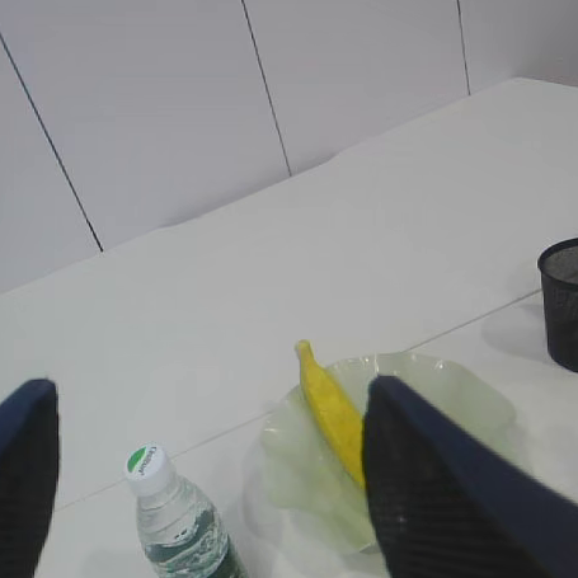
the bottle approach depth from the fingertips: 9.2 inches
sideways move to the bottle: Left: 0.6 inches
